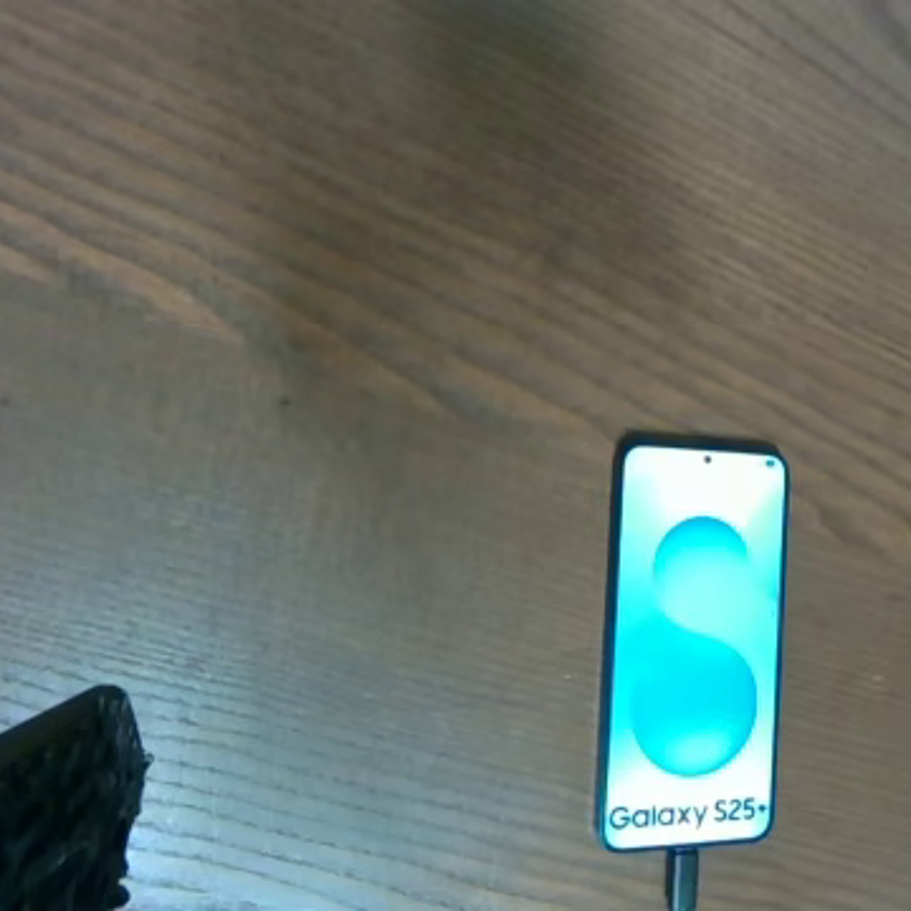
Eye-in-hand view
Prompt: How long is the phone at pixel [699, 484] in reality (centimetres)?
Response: It's 15.9 centimetres long.

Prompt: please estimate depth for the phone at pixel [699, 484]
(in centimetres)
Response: Around 32.4 centimetres.

